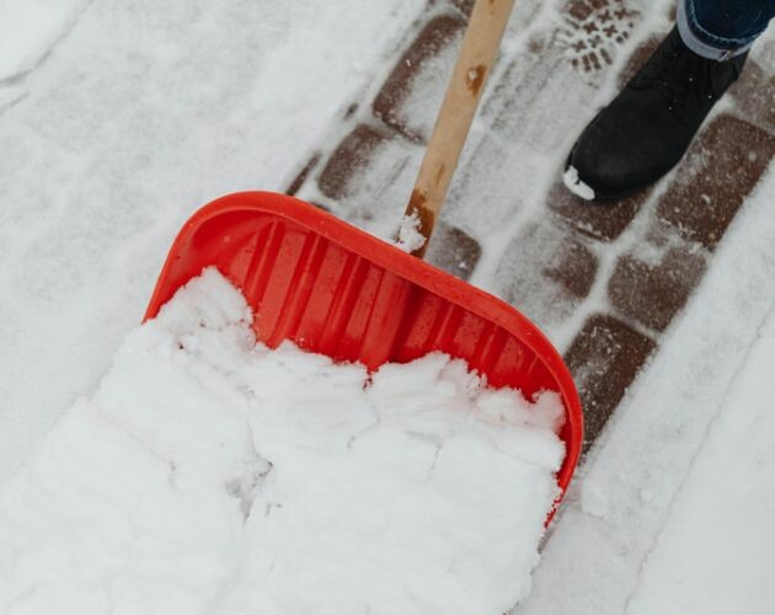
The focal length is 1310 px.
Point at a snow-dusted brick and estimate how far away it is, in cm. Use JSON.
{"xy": [605, 368], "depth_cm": 138.6}
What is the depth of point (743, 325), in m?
1.403
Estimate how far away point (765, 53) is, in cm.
148.2
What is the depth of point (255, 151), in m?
1.435
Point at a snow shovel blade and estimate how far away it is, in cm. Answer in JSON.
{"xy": [363, 299], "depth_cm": 125.3}
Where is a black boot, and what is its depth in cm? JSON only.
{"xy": [650, 121], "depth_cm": 142.2}
